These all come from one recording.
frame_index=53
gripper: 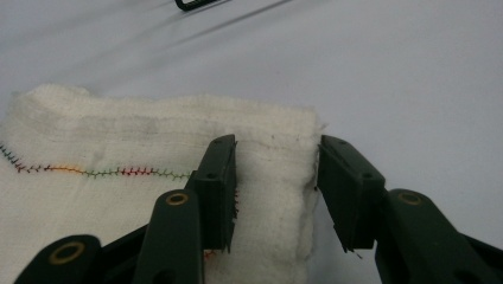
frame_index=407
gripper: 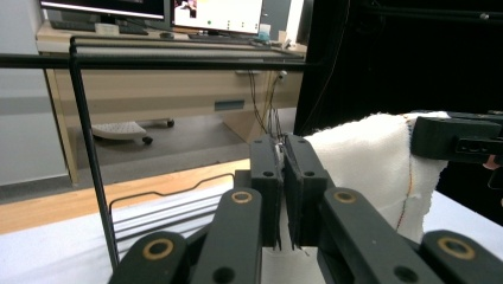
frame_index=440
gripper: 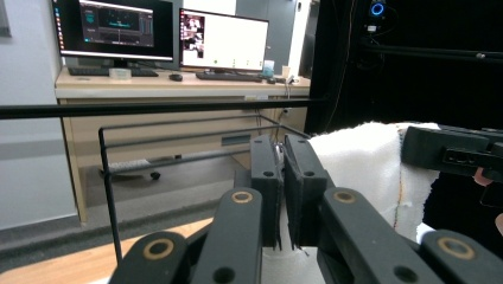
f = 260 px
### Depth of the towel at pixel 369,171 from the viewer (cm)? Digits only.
16.4

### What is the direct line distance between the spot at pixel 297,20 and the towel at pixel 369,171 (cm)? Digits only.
599.9

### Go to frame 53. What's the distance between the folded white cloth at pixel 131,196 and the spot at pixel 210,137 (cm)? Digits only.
3.8

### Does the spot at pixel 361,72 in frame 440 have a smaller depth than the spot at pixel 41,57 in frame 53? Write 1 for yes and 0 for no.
0

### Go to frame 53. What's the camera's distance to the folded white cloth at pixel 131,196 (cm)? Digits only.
9.9

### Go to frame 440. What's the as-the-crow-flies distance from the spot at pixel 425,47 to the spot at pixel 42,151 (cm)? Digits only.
182.4

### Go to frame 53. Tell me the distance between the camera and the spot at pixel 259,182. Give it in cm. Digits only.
9.6

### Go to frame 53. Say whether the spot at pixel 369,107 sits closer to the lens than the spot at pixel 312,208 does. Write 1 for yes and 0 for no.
0

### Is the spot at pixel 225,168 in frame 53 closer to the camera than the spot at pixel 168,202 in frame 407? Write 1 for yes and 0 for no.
1

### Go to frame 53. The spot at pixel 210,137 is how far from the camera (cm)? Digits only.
10.6

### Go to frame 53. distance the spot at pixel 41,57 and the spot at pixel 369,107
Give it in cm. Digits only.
19.7

